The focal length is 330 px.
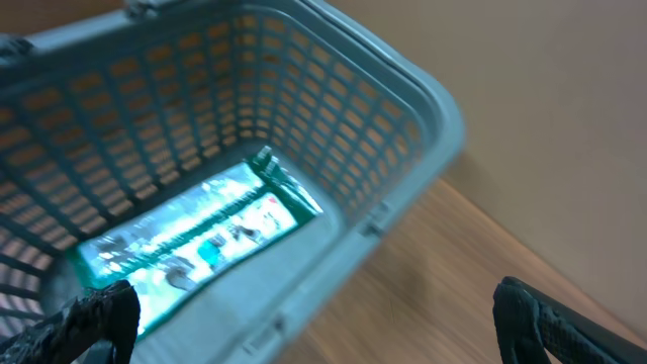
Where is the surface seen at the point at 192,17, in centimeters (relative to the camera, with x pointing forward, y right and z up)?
(32.9, -13.3, 16.6)

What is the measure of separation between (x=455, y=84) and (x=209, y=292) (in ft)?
1.514

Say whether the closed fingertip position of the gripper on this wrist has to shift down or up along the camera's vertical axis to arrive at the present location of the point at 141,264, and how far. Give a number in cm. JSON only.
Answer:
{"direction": "down", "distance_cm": 6.6}

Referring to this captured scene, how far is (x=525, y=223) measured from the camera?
0.559 meters

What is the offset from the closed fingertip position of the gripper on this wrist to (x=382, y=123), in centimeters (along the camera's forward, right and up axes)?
(26.1, 6.4, 9.7)

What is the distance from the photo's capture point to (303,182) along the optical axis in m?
0.509

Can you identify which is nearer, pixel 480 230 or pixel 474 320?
pixel 474 320

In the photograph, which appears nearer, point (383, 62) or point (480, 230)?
point (383, 62)

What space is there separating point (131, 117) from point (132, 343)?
0.324m

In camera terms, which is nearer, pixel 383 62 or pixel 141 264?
pixel 383 62

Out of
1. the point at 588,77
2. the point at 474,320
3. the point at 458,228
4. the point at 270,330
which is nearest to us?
the point at 270,330

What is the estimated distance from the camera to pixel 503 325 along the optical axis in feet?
0.279

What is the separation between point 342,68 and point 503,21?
0.228 metres

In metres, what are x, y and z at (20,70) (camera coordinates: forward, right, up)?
(0.251, -0.234, 0.086)

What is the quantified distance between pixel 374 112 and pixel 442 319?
33.1 cm

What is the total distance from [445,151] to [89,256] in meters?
0.413

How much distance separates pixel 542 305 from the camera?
74 millimetres

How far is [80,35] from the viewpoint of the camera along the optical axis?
0.875ft

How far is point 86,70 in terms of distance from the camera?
0.935 feet

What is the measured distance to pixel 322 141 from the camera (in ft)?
1.450

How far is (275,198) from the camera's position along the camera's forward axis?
487mm

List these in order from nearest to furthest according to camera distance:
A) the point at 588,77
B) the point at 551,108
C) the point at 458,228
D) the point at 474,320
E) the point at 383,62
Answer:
the point at 383,62, the point at 588,77, the point at 551,108, the point at 474,320, the point at 458,228

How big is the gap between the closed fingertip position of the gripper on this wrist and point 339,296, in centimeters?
40.4

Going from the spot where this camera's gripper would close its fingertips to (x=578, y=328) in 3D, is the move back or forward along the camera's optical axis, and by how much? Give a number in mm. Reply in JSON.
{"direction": "back", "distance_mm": 29}

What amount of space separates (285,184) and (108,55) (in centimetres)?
27.6

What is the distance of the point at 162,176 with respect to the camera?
438 millimetres

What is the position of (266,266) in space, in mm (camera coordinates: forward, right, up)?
(445, -79, -114)
